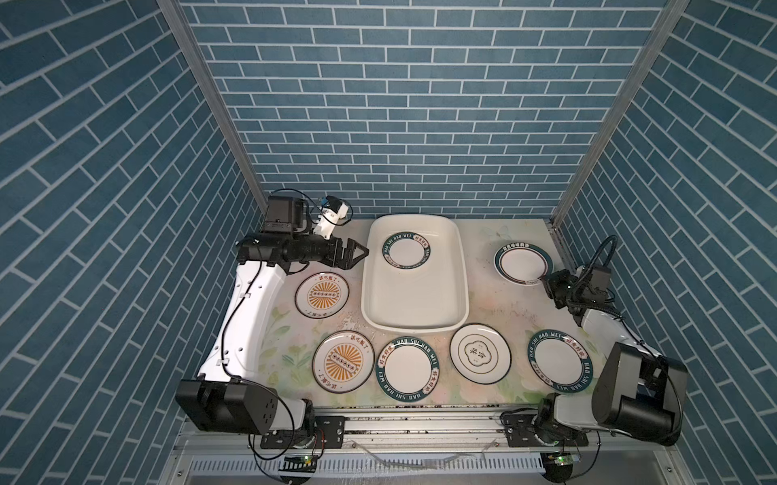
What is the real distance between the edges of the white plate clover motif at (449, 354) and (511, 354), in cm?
18.4
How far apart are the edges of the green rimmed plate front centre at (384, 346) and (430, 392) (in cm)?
17.9
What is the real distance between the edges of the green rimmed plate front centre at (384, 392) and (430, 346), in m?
0.180
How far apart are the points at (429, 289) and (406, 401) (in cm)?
36.1
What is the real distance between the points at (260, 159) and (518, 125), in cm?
88.7
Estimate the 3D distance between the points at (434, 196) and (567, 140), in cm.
49.0
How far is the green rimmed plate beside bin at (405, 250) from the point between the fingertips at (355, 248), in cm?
41.0
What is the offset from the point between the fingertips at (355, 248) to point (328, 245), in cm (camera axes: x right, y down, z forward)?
-4.2, -0.6, -9.3
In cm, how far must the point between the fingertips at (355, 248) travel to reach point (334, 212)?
12.3
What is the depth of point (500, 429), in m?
0.765
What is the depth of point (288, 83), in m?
0.859
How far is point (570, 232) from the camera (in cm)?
119.5
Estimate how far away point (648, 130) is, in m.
0.815
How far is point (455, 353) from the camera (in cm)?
87.7
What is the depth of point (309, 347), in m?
0.897
